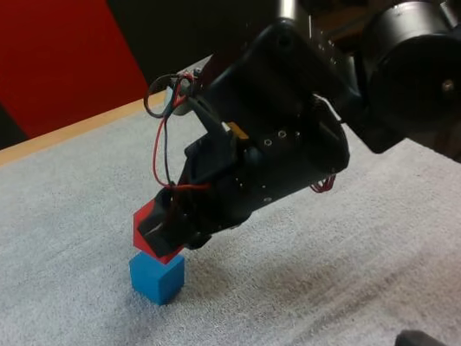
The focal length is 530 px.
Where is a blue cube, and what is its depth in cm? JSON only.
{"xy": [158, 281], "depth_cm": 49.6}
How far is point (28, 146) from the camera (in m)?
0.75
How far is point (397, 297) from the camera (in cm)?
53.2
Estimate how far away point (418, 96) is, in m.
0.29
